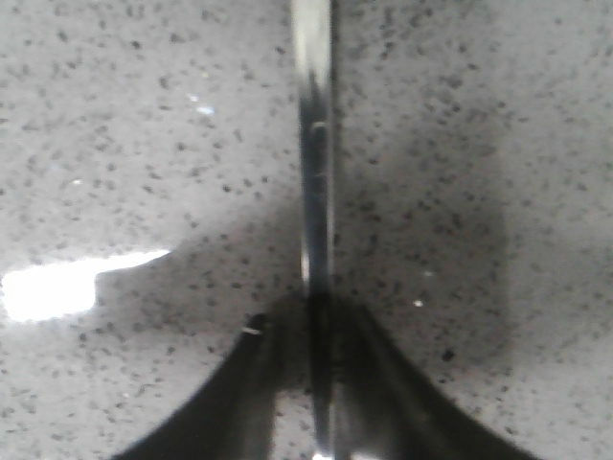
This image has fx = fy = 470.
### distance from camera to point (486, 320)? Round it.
13 cm

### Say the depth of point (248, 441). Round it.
9 cm

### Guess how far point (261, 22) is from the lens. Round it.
11 cm

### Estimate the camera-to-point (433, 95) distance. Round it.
12 cm

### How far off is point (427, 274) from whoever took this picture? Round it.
13 cm

